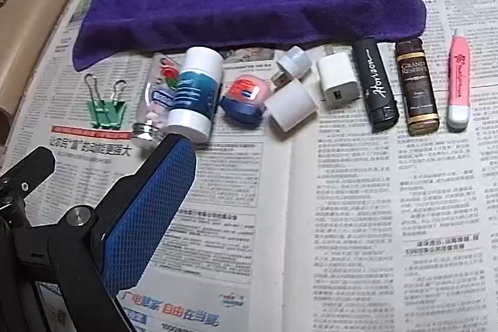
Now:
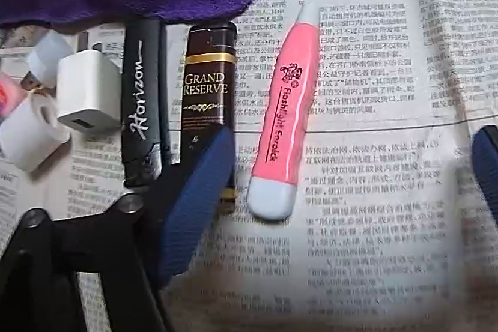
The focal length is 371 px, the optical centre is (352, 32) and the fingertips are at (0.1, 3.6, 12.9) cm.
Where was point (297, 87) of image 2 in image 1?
[464, 65]
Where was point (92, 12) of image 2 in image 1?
[320, 36]
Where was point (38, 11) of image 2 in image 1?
[267, 37]
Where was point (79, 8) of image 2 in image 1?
[311, 34]
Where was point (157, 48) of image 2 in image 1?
[376, 53]
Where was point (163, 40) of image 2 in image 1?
[378, 50]
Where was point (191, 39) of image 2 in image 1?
[398, 48]
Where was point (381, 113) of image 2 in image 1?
out of view
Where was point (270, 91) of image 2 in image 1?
[449, 69]
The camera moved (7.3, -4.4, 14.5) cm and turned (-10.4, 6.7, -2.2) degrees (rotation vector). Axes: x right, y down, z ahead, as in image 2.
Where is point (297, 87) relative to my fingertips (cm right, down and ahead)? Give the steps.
In image 1: (464, 65)
Lens distortion: small
With the camera's turn undone = (464, 65) rotated by (10.4, -6.7, 2.2) degrees = (418, 1)
Parallax in x = 418 − 297 = 121 px
Pixels from centre = 418 − 352 = 66 px
Depth = (focal length × move right − pixels from centre × move ahead) / parallax = (371 × 7.3 − 66 × 14.5) / 121 = (2708.3 − 957) / 121 = 1751.3 / 121 = 14.5 cm
Right of the camera = (x − centre x) × depth / focal length = (297 − 352) × 14.5 / 371 = -2.1 cm
Down from the camera = (y − centre y) × depth / focal length = (87 − 32) × 14.5 / 371 = 2.1 cm
From the fingertips = (right, down, depth) − fingertips = (-2.1, 2.1, 14.5) − (0.1, 3.6, 12.9) = (-2.2, -1.5, 1.6) cm
Is that point where the fingertips would close? no
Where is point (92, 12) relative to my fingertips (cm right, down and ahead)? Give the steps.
In image 1: (320, 36)
Lens distortion: too large to triangulate
Depth ≈ 15.7 cm
Right of the camera ≈ -13.5 cm
Down from the camera ≈ -1.0 cm
From the fingertips = (right, down, depth) − fingertips = (-13.5, -1.0, 15.7) − (0.1, 3.6, 12.9) = (-13.6, -4.6, 2.8) cm
Is that point where the fingertips would close? no
